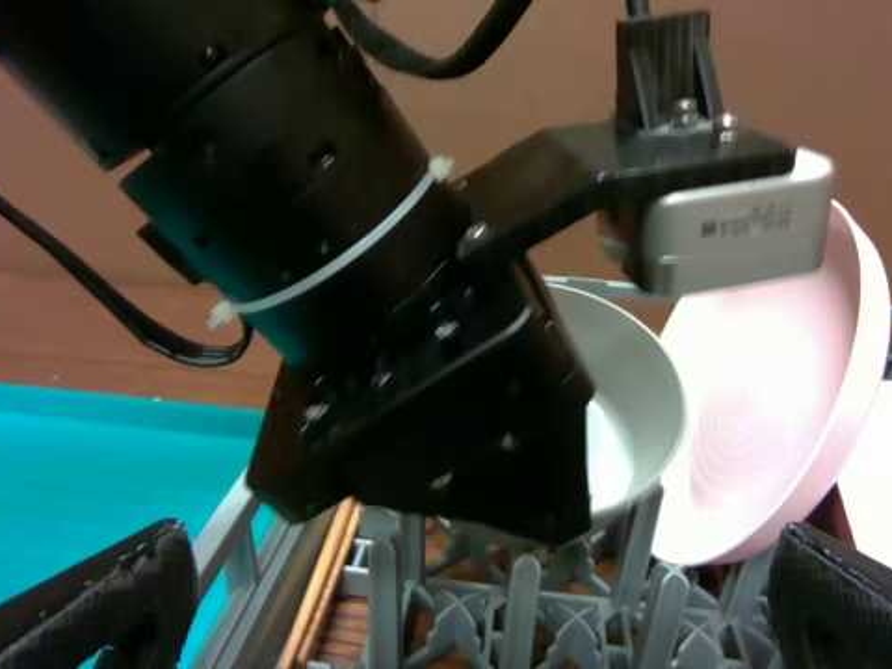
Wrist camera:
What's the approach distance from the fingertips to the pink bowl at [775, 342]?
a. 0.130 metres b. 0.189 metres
b
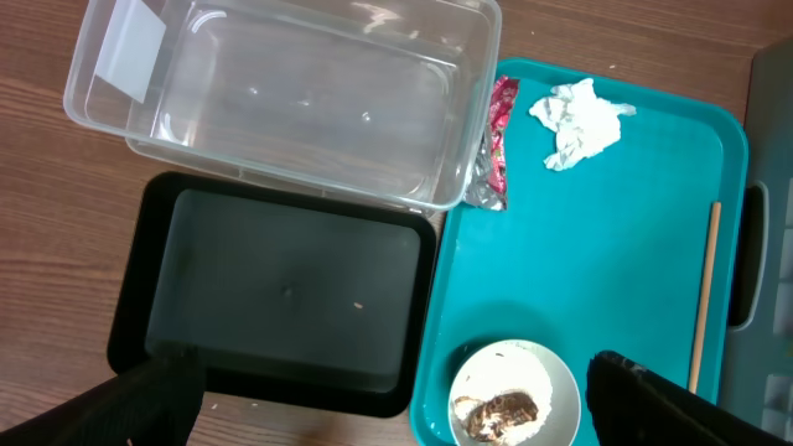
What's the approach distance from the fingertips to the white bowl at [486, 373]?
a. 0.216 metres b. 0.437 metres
a
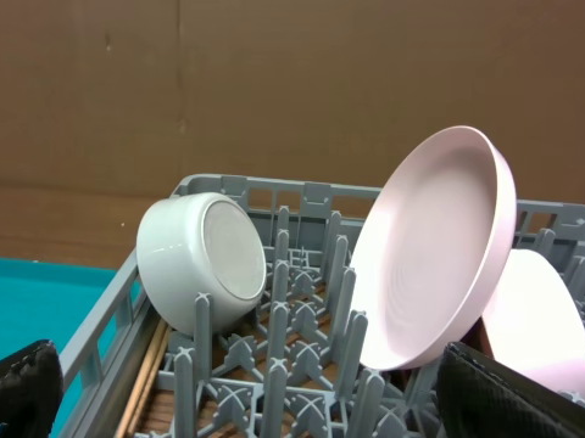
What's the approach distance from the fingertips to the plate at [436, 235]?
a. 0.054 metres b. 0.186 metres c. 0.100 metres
b
